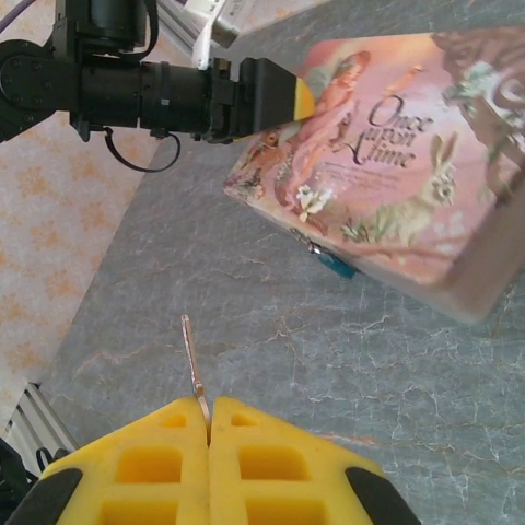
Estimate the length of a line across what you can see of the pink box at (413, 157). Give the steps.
Real span: about 18.3 cm
Opposite edges: (353, 265), (486, 30)
Apparent span = sqrt((486 - 353)^2 + (265 - 30)^2) = 270 px
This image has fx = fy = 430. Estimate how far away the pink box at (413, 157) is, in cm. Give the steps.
Distance = focal length * real span / apparent span = 430 * 18.3 / 270 = 29.1 cm
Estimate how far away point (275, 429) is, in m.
0.08
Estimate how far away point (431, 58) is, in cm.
31.1
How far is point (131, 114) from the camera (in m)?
0.35
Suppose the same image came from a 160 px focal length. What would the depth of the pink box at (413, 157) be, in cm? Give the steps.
Distance = focal length * real span / apparent span = 160 * 18.3 / 270 = 10.8 cm
